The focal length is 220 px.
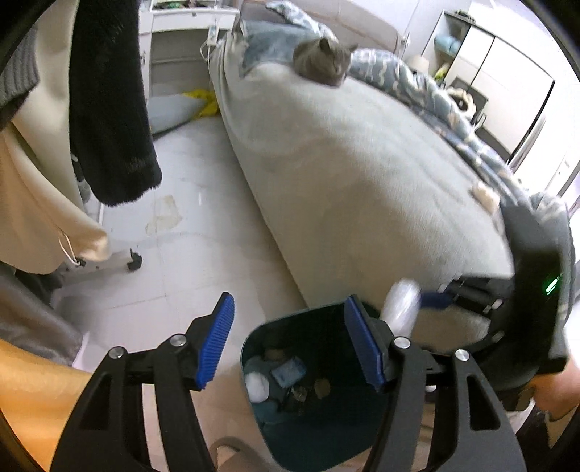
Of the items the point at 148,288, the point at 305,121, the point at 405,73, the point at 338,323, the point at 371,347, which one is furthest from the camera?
the point at 405,73

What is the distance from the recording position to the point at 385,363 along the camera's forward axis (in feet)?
0.214

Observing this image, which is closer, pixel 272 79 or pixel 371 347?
pixel 371 347

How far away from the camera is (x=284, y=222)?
51.7cm

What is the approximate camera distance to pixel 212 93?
1.076 m

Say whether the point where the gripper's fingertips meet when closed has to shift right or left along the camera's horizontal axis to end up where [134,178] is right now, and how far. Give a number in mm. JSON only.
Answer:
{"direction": "left", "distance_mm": 237}

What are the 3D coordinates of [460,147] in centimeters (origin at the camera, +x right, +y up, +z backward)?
(57.9, 31.1, -53.3)

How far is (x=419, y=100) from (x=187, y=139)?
1069 mm

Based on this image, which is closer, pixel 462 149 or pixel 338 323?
pixel 338 323

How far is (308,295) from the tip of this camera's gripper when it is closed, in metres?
0.356

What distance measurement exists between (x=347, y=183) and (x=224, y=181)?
570mm

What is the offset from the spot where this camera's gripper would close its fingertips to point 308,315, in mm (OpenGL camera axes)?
(29, -69, -167)

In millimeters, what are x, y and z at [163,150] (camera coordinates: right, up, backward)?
(-550, 399, -814)

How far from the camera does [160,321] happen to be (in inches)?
17.86

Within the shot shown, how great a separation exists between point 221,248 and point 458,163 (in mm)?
715

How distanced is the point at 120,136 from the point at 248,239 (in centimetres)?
48.0

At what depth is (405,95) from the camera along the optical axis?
74.4 cm

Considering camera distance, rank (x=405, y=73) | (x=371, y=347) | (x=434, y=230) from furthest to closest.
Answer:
1. (x=405, y=73)
2. (x=434, y=230)
3. (x=371, y=347)

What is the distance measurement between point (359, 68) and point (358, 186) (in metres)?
0.850

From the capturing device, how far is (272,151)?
0.516 metres

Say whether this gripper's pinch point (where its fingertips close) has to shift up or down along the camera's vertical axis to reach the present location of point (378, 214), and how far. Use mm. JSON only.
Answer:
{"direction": "up", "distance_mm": 71}

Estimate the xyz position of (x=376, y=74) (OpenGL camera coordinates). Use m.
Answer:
(0.393, 0.742, -0.735)

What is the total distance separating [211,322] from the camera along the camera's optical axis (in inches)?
3.47

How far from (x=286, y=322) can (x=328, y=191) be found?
0.738 ft

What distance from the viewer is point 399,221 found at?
0.884 ft

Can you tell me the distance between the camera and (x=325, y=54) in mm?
406

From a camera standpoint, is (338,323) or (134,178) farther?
(338,323)
